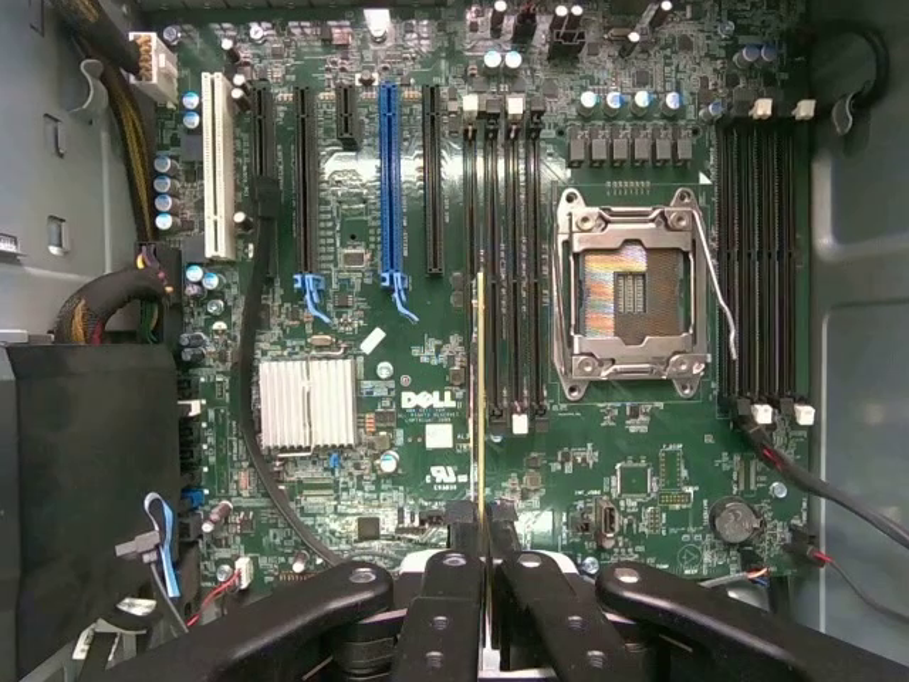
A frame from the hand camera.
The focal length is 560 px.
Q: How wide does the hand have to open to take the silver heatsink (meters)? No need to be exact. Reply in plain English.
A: The silver heatsink: about 0.04 m.
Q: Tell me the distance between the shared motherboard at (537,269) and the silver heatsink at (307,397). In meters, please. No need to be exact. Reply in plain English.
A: I get 0.13 m.
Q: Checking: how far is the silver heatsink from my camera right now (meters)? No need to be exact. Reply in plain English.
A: I'd say 0.27 m.
